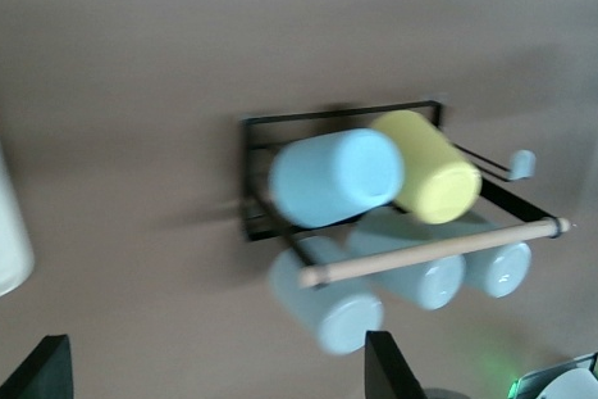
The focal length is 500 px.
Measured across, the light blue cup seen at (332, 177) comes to 0.064 m.
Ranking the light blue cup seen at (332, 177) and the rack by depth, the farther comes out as the rack.
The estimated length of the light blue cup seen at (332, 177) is 0.110 m.
